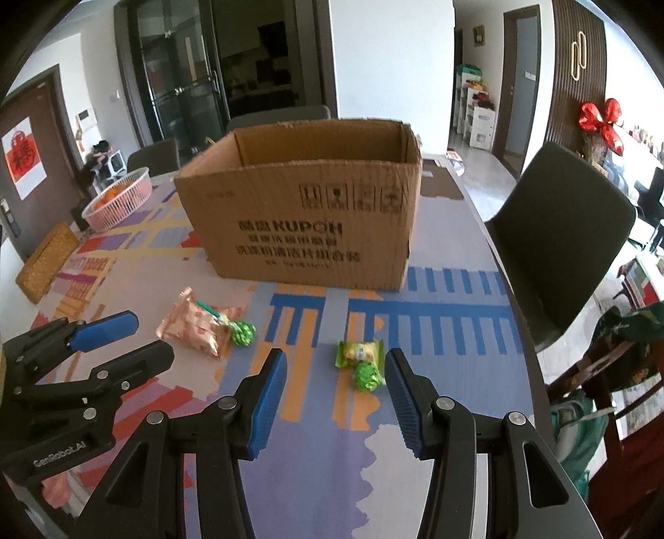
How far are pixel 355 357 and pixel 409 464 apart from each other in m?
0.106

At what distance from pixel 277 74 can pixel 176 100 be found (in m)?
1.973

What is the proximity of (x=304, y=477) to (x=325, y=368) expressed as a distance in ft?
0.333

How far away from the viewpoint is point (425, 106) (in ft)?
3.329

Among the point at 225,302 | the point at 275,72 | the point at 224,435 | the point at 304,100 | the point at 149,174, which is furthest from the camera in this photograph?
the point at 275,72

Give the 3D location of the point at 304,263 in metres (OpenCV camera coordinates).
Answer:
(-0.032, -0.023, 0.262)

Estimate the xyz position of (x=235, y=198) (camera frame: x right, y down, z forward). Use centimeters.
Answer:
(-9.0, -7.8, 20.7)

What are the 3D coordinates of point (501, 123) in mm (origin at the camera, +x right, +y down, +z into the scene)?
(2105, -2054, 2243)

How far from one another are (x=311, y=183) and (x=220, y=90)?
1.637m

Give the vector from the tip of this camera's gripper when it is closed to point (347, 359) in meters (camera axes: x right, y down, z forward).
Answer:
(0.009, 0.028, 0.089)

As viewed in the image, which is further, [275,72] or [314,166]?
[275,72]

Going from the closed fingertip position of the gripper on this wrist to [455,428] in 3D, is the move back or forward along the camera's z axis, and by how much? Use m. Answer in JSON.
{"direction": "back", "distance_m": 0.068}

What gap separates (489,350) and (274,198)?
249 mm

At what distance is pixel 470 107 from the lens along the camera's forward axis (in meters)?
2.456

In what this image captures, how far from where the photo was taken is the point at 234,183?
0.194 meters

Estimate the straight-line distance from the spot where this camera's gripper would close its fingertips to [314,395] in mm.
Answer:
101

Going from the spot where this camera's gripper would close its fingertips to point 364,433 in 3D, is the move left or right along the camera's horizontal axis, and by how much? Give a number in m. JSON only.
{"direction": "right", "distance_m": 0.023}

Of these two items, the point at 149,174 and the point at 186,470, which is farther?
the point at 149,174

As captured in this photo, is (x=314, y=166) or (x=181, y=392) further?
(x=181, y=392)

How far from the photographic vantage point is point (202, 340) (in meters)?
0.225

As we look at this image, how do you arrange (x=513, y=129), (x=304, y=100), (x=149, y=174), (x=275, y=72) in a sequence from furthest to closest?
(x=275, y=72), (x=513, y=129), (x=304, y=100), (x=149, y=174)

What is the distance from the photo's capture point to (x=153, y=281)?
12.68 inches

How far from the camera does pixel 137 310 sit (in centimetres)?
28.6

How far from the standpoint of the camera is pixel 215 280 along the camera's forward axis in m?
0.312

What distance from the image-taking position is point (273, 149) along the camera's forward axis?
30.3 cm

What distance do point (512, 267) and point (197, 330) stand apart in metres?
0.740

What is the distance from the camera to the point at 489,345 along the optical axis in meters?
0.223
